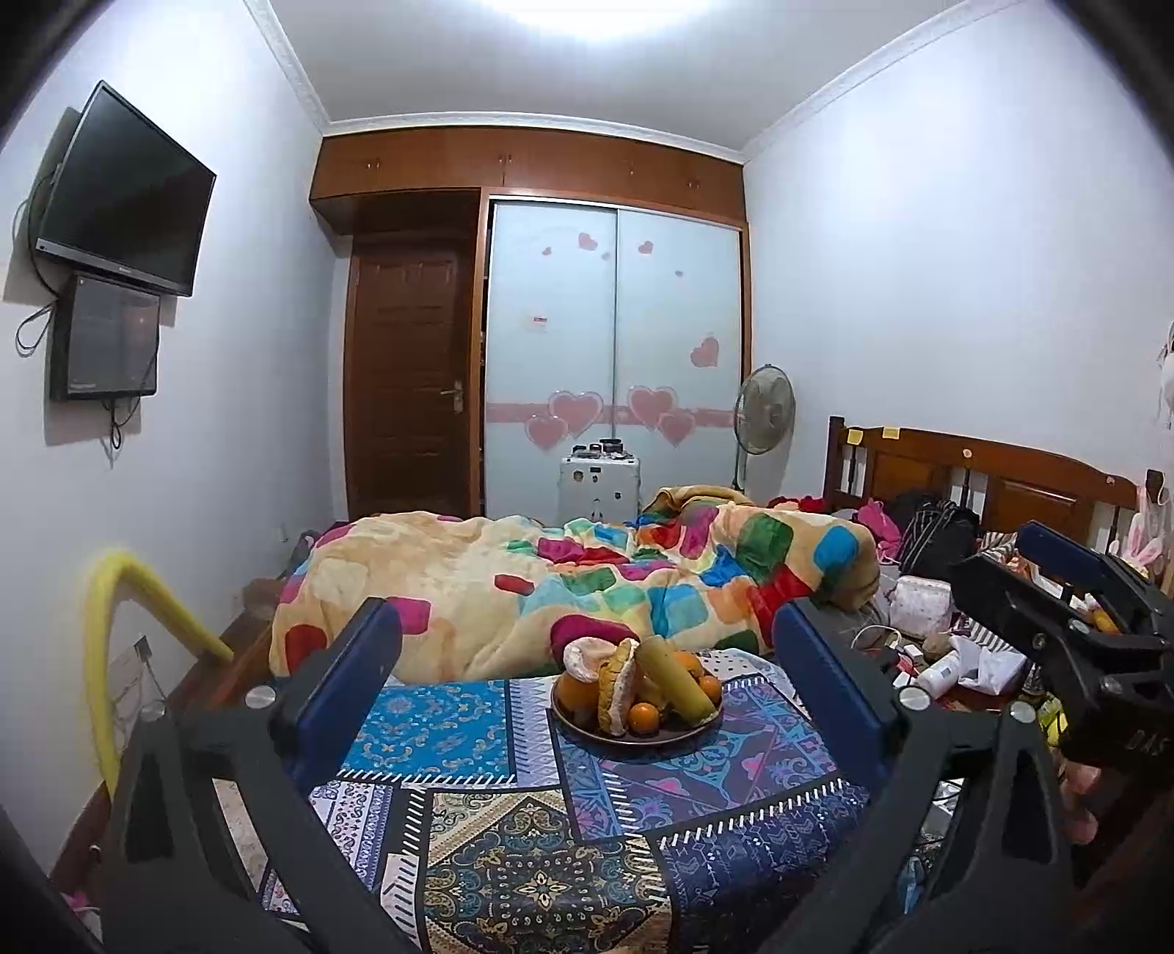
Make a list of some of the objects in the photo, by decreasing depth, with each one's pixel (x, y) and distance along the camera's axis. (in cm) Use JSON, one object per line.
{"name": "white suitcase", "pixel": [596, 489], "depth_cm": 203.9}
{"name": "electric fan", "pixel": [764, 412], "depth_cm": 197.6}
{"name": "colorful patchwork blanket", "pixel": [700, 568], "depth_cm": 107.2}
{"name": "white plastic bottle", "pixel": [938, 679], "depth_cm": 61.1}
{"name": "yellow-green cylindrical fruit", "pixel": [655, 657], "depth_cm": 44.1}
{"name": "orange fruit", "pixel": [580, 698], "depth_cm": 43.4}
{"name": "brown round plate", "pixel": [674, 730], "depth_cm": 41.5}
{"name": "orange fruit", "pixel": [643, 718], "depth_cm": 41.1}

